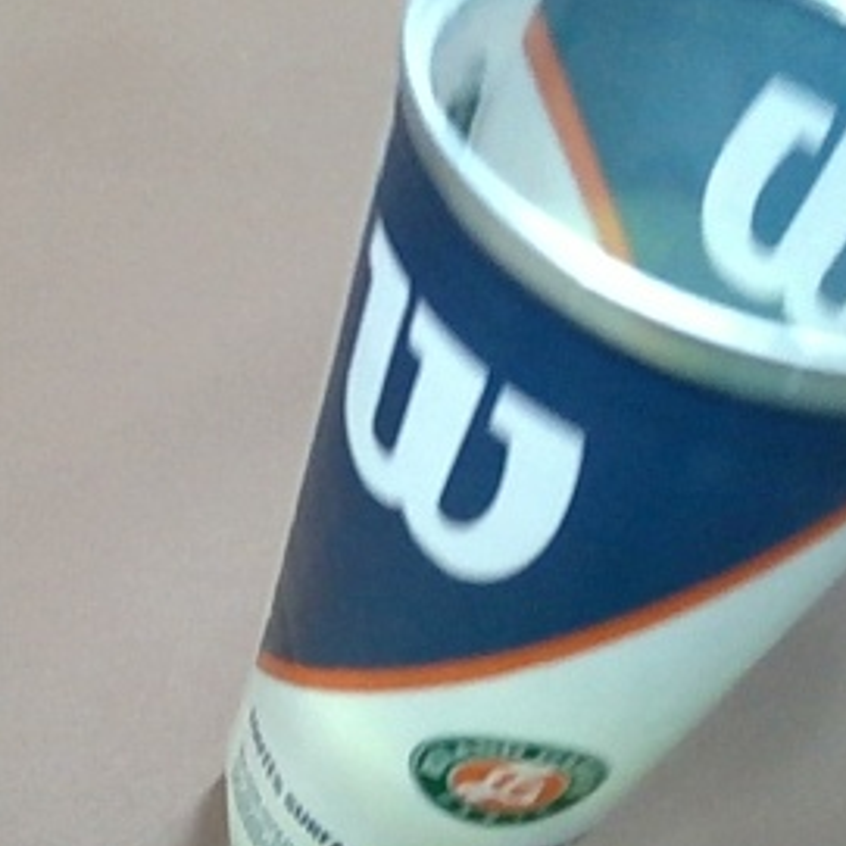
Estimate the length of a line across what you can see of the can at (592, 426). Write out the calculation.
Physical size ≈ 6.9 cm
Edges: (370, 207), (792, 623)
Apparent size = sqrt((792 - 370)^2 + (623 - 207)^2) = 593 px
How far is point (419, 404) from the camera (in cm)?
13.2
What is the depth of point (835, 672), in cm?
33.6
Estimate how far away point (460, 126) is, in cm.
14.1
